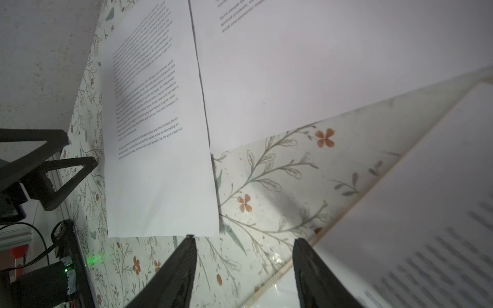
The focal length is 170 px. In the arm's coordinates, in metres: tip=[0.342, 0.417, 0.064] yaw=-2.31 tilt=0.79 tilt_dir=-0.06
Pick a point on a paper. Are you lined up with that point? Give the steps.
Paper: at (161, 200)
Going straight down, the gripper lands at: (270, 228)
Gap right in the image ≈ -0.131 m
Gap up in the image ≈ 0.009 m
Image right, in the arm's axes = (cos(yaw), sin(yaw)) = (cos(-2.31), sin(-2.31)) = (-0.674, -0.739)
Image up, in the arm's axes = (-sin(yaw), cos(yaw)) = (0.739, -0.674)
Move = gap right × image right + gap up × image up = -0.131 × (-0.674, -0.739) + 0.009 × (0.739, -0.674) = (0.095, 0.091) m
Target = tip + move = (0.342, 0.417) + (0.095, 0.091) = (0.437, 0.508) m
Distance to move = √(0.095² + 0.091²) = 0.132 m
Lined up (within 0.02 m)? 0.132 ≥ 0.02, so no
